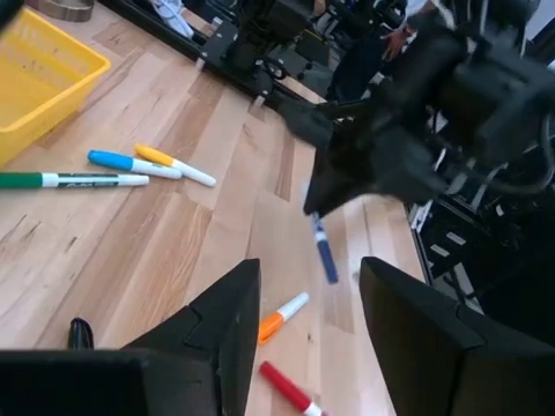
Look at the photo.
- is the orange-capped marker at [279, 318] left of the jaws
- yes
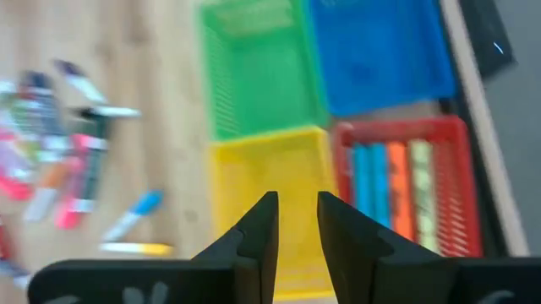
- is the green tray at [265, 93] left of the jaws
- yes
